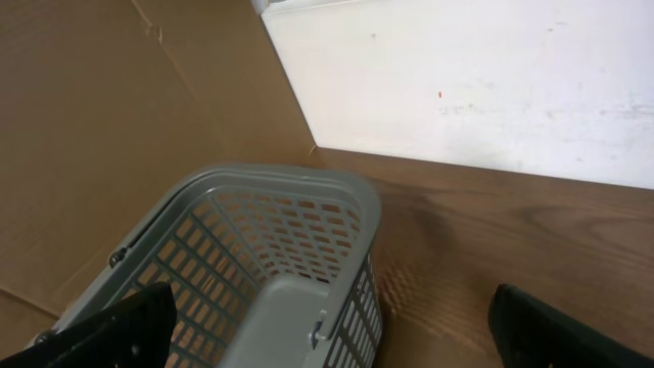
left/right shift for the grey basket at (255, 236):
116mm left
TCP to the grey basket at (255, 236) along tool axis:
363mm
